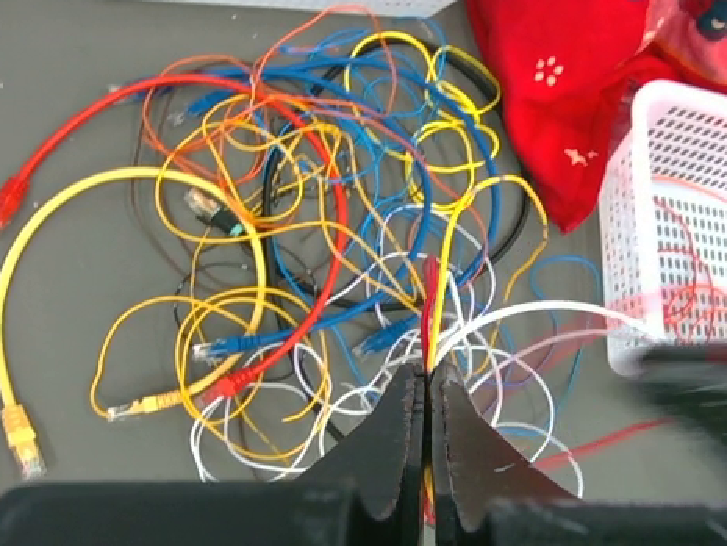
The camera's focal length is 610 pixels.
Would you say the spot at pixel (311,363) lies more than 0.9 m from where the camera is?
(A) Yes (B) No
B
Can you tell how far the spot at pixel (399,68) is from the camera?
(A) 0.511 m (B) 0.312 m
A
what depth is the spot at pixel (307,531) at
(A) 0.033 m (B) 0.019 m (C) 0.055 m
A
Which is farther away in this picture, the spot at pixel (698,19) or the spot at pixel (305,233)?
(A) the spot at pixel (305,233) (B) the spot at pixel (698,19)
B
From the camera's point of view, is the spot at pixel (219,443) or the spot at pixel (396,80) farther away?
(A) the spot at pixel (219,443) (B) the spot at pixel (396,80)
B
